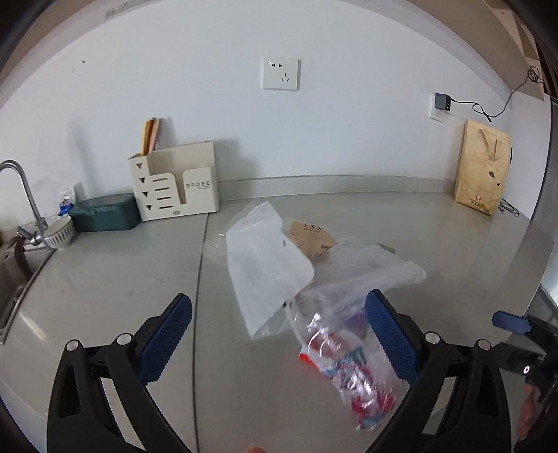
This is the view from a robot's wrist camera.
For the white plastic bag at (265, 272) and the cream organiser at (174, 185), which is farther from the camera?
cream organiser
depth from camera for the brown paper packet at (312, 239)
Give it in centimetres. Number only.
33.1
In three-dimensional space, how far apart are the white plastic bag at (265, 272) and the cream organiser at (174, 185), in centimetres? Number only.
33.1
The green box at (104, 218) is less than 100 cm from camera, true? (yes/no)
Yes
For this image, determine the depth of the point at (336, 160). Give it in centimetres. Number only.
59.4
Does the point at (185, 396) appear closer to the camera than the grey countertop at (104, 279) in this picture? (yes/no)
Yes
